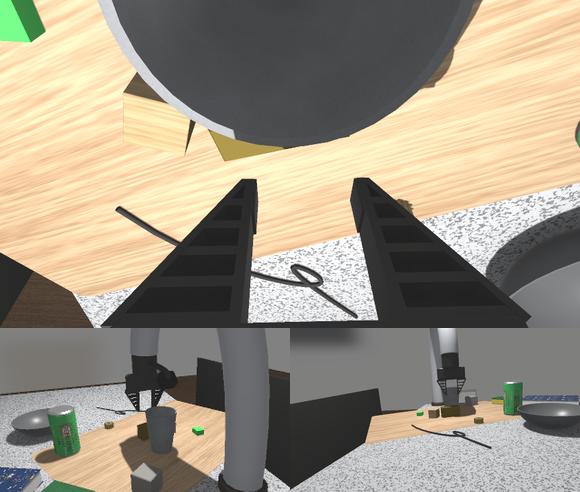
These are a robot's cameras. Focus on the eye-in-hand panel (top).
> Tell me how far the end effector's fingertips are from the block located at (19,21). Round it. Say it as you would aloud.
Sixteen centimetres.
